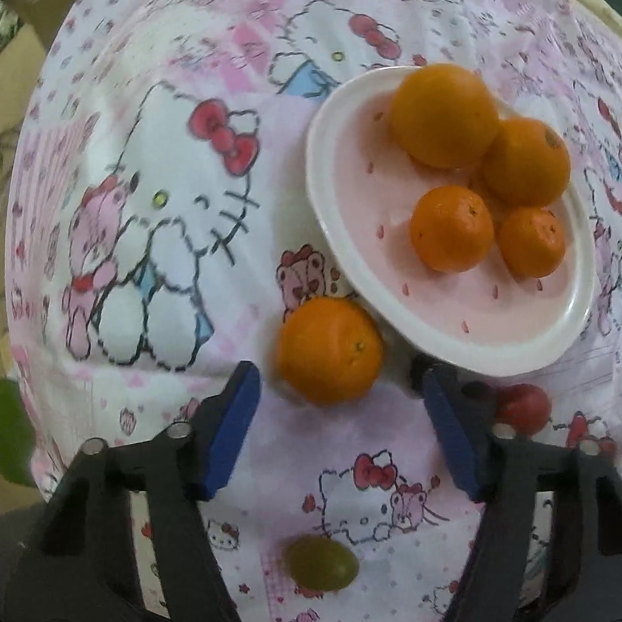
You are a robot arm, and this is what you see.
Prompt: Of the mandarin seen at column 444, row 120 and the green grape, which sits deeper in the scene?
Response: the mandarin

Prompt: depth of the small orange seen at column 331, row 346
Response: 0.113 metres

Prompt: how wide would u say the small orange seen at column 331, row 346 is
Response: 0.042 metres

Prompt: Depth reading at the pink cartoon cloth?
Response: 0.113 metres

